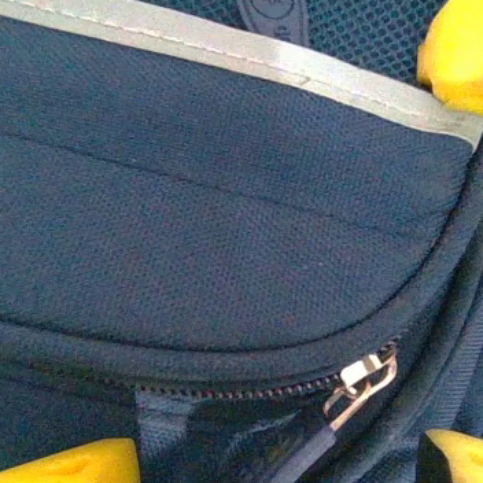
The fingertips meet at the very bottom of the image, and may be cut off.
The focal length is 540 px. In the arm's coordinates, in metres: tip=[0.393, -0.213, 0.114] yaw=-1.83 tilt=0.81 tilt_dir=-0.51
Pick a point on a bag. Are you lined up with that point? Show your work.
Bag: at (135, 218)
Spot straight below the gripper: (280, 461)
Gap right in the image ≈ -0.027 m
Gap up in the image ≈ 0.040 m
Image right, in the arm's axes = (cos(yaw), sin(yaw)) = (cos(-1.83), sin(-1.83)) = (-0.256, -0.967)
Image up, in the arm's axes = (-sin(yaw), cos(yaw)) = (0.967, -0.256)
Move = gap right · image right + gap up · image up = -0.027 · (-0.256, -0.967) + 0.040 · (0.967, -0.256) = (0.046, 0.016) m
Goal = tip + move = (0.393, -0.213) + (0.046, 0.016) = (0.439, -0.197) m
Length of the move = √(0.046² + 0.016²) = 0.049 m
Lined up (within 0.02 m)? 0.049 ≥ 0.02, so no
